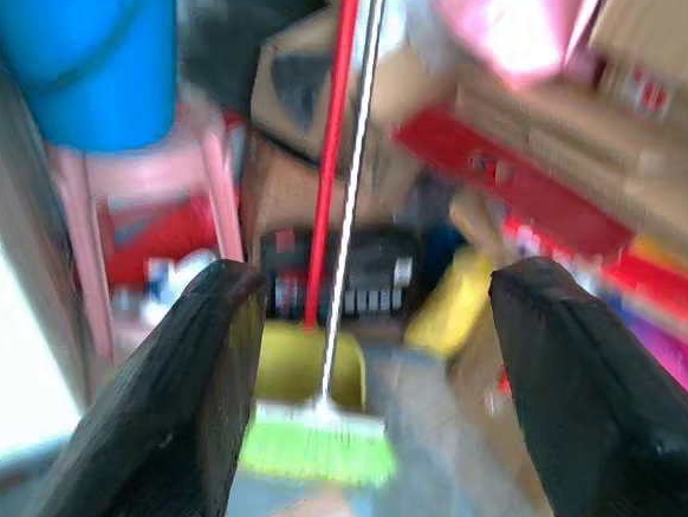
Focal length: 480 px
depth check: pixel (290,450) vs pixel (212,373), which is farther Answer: pixel (290,450)
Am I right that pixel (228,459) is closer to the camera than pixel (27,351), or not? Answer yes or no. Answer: yes
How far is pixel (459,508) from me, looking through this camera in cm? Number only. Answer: 81.0
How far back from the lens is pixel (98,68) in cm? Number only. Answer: 60.5
